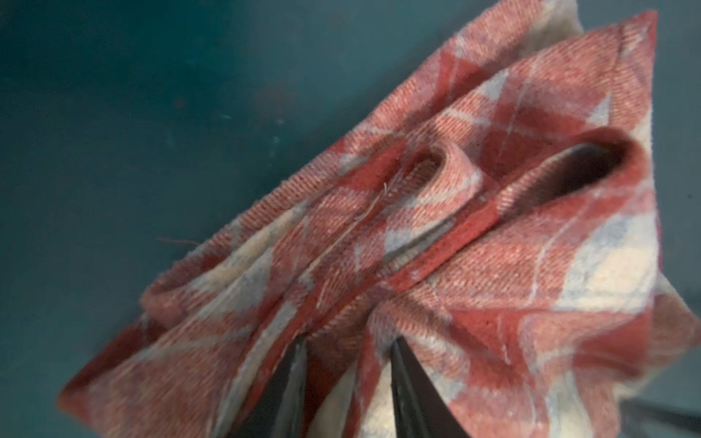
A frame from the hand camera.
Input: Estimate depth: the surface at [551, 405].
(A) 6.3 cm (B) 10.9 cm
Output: (B) 10.9 cm
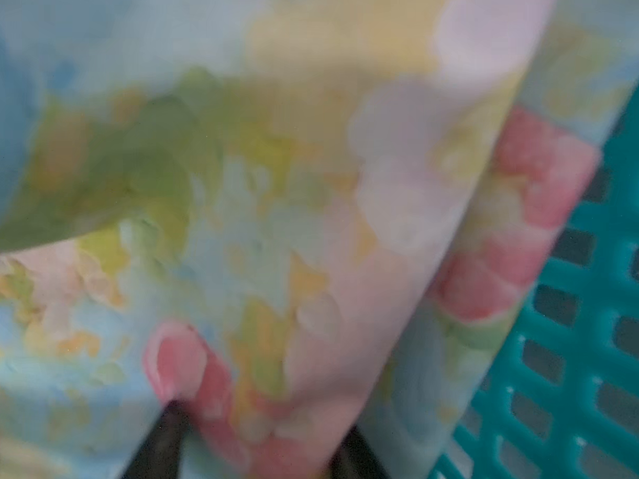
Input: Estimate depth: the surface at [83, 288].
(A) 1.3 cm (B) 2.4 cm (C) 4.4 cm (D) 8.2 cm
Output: (D) 8.2 cm
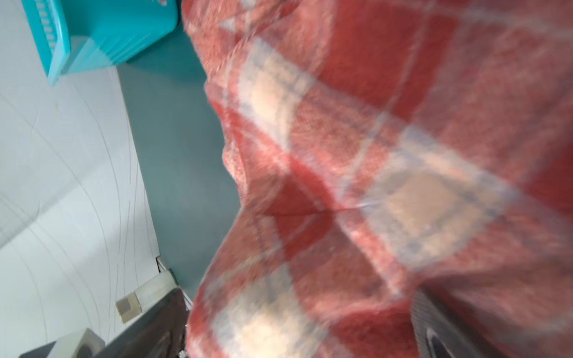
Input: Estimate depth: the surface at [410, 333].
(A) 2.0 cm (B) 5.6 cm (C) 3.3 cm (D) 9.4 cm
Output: (D) 9.4 cm
